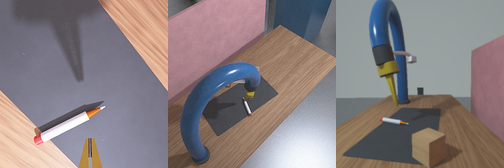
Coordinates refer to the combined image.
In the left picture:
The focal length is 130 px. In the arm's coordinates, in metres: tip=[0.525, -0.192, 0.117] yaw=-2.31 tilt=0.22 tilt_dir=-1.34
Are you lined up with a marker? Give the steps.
Marker: at (65, 126)
Spot straight below the gripper: (84, 120)
Gap right in the picture ≈ -0.032 m
Gap up in the picture ≈ -0.003 m
Picture right, in the arm's axes = (cos(yaw), sin(yaw)) = (cos(-2.31), sin(-2.31)) = (-0.674, -0.739)
Picture up, in the arm's axes = (-sin(yaw), cos(yaw)) = (0.739, -0.674)
Move = gap right × picture right + gap up × picture up = -0.032 × (-0.674, -0.739) + (-0.003) × (0.739, -0.674) = (0.019, 0.026) m
Goal = tip + move = (0.525, -0.192) + (0.019, 0.026) = (0.544, -0.166) m
Length of the move = √(0.019² + 0.026²) = 0.032 m
Lined up (within 0.02 m)? 0.032 ≥ 0.02, so no
